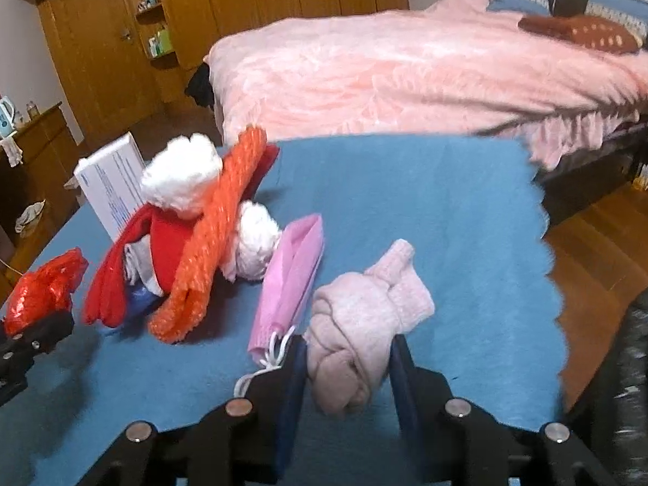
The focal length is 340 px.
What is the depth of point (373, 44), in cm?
67.9
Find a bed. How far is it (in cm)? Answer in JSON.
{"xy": [429, 59], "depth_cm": 57.7}
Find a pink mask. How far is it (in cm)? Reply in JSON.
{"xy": [291, 278], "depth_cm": 18.7}
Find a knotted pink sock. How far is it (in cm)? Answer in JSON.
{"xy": [362, 327], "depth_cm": 11.3}
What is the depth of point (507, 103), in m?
0.573
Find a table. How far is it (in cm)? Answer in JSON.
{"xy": [455, 211], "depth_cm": 25.5}
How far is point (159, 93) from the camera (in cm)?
250.3
